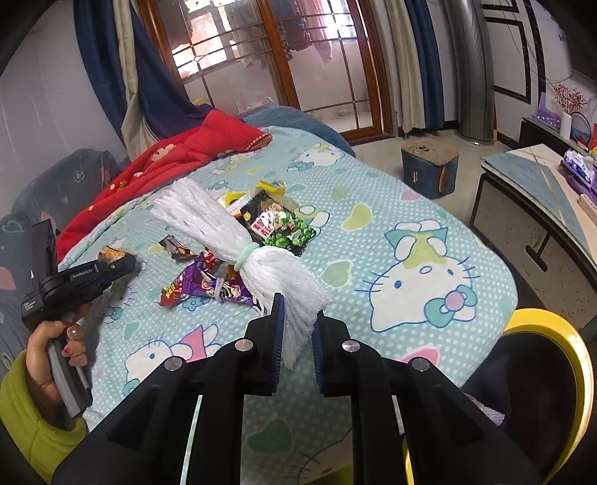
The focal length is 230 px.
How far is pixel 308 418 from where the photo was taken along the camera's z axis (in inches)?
4.30

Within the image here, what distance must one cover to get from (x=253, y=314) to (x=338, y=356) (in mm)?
116

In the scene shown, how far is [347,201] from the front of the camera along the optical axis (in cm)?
25.5

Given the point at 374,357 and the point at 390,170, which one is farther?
the point at 390,170

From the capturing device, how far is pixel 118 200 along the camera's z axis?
447 millimetres

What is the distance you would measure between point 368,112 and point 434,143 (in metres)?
0.966

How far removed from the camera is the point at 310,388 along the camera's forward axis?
12.3 cm

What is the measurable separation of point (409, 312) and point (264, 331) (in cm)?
10.9

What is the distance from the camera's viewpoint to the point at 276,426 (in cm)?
10.8

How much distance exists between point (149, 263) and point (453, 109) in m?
2.520

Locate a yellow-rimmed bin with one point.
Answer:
(574, 351)

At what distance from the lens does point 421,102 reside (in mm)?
1393

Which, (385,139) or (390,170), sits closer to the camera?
(390,170)

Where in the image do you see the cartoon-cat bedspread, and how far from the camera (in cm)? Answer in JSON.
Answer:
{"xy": [410, 231], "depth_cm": 19.7}

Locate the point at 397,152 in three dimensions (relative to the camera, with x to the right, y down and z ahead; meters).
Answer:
(0.772, -0.709, 1.535)

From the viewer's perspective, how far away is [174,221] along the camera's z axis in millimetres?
124

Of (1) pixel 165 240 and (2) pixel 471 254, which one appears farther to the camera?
(1) pixel 165 240

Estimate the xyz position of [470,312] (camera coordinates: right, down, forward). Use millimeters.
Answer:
(127, 49, 126)
